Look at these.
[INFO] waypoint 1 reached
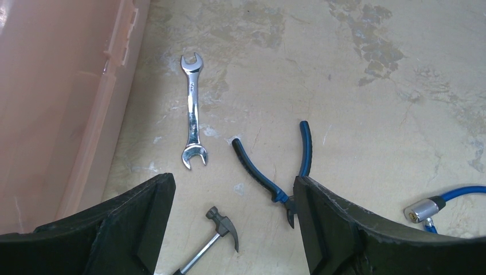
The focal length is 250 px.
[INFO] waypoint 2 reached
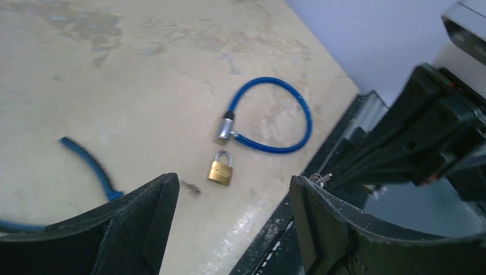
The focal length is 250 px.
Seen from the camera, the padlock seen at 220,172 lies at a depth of 396 mm.
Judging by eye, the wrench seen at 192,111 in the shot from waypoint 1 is 356 mm from the camera.
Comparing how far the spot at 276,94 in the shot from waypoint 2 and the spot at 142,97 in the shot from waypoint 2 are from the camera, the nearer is the spot at 142,97 in the shot from waypoint 2.
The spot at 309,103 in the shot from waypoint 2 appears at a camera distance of 596 mm.
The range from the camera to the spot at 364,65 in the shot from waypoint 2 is 732 mm.
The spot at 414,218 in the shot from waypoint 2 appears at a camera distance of 615 mm.
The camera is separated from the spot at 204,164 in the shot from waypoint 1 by 344 mm.
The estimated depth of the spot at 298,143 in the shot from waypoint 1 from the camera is 375 mm.
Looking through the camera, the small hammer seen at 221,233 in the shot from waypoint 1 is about 319 mm away.
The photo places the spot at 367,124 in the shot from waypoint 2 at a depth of 679 mm.
